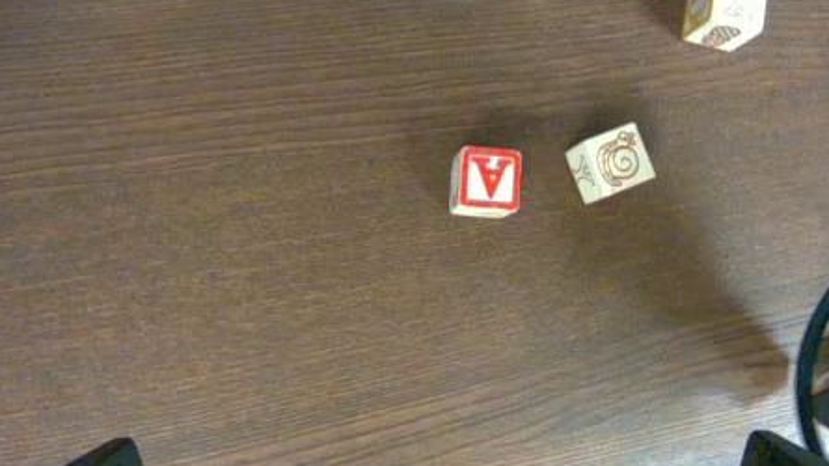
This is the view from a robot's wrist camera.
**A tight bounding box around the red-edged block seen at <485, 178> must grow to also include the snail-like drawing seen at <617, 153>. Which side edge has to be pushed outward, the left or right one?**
right

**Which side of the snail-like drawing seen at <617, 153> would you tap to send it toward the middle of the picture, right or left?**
right

